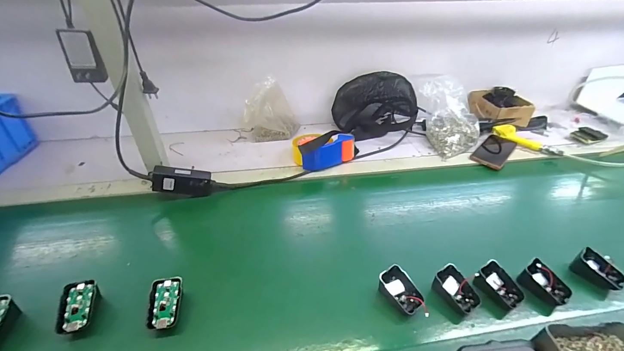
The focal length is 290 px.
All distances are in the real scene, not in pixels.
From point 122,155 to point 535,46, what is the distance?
1225mm

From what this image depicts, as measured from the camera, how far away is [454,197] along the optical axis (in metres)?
0.668

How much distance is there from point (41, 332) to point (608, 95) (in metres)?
1.624

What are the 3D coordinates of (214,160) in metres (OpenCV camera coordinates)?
(-0.259, -0.040, 0.768)

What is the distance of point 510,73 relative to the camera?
3.287 feet

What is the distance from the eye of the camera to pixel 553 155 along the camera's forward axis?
0.803m

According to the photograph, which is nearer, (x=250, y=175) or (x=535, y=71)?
(x=250, y=175)

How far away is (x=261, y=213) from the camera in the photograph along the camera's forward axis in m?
0.761

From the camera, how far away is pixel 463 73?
1.031 metres

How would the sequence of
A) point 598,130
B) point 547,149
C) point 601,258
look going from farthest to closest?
1. point 598,130
2. point 547,149
3. point 601,258

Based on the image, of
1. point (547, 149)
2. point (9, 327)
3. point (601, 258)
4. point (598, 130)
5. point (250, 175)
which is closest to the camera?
point (9, 327)

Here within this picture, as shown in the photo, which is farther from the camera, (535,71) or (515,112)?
(535,71)

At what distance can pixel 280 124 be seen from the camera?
850 mm

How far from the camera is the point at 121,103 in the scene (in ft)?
1.769

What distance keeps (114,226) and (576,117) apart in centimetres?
143.9

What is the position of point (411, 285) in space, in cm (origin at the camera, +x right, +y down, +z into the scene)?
(15.7, 17.4, 45.9)

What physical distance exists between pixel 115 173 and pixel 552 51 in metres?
1.453

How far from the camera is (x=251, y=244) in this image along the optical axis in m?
0.757

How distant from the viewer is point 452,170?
757mm

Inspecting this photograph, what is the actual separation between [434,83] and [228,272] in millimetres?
749

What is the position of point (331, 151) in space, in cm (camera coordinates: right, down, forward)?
(4.8, -6.0, 72.2)

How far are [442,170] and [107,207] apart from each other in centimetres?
80.9

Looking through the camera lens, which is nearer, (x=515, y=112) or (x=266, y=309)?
(x=266, y=309)
